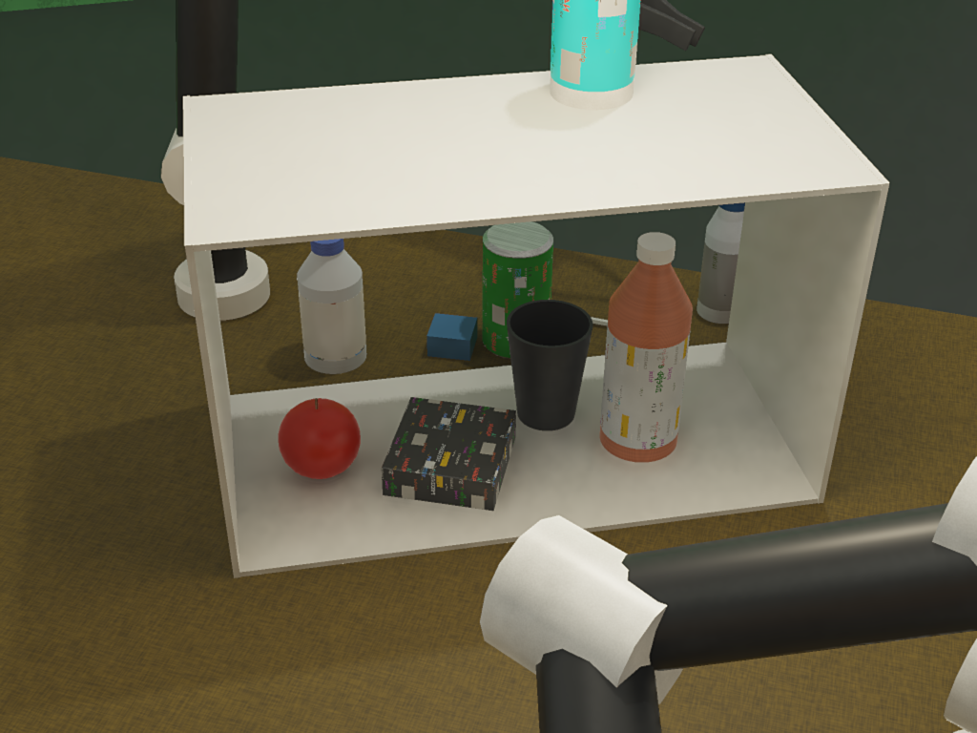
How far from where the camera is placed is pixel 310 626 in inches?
39.24

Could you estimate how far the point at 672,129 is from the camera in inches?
39.61

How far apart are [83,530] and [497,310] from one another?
0.42m

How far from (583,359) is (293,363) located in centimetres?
29.8

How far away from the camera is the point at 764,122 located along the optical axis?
1017 millimetres

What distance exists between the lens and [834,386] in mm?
1055

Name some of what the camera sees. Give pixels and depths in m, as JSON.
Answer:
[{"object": "bottle", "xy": [332, 308], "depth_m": 1.215}, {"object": "can", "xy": [512, 277], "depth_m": 1.219}]

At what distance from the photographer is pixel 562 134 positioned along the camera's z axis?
99.8 cm

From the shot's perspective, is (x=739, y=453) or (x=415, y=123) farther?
(x=739, y=453)

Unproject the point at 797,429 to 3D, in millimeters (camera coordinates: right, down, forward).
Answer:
(266, 54, 1141)

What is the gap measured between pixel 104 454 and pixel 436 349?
12.73 inches

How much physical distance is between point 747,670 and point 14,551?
1.907 feet

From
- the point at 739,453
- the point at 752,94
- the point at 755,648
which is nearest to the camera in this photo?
the point at 755,648

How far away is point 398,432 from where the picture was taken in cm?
112.8

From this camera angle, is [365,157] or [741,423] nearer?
[365,157]

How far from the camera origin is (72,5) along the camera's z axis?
12.371ft

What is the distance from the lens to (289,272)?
1405 mm

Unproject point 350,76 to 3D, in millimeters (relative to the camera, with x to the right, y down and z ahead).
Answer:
(-353, -740, 3382)
